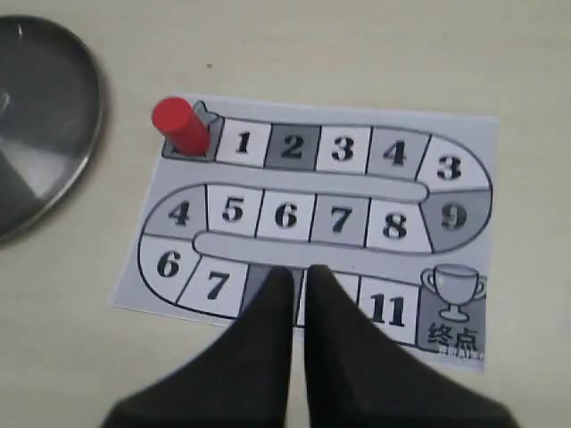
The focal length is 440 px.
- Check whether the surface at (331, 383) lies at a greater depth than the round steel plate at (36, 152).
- No.
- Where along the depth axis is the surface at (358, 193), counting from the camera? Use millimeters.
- About 377 mm.
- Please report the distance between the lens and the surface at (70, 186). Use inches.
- About 16.0 in.
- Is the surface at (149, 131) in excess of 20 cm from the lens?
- Yes.
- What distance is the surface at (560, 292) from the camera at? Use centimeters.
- About 33.0 cm.
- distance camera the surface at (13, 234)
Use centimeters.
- About 39.8 cm.
